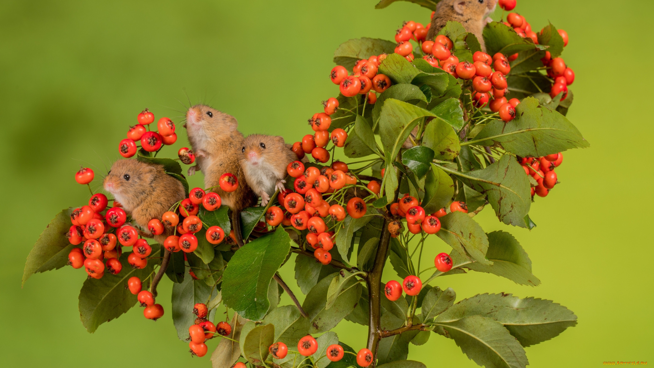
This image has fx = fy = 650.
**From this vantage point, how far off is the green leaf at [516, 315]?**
254 millimeters

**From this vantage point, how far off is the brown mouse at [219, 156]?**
252 millimeters

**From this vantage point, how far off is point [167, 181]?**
238 millimeters

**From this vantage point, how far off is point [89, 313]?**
248 millimeters

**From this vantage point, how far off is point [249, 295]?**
212 millimeters

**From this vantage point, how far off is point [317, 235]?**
230 millimeters

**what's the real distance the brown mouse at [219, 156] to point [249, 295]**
64 millimeters

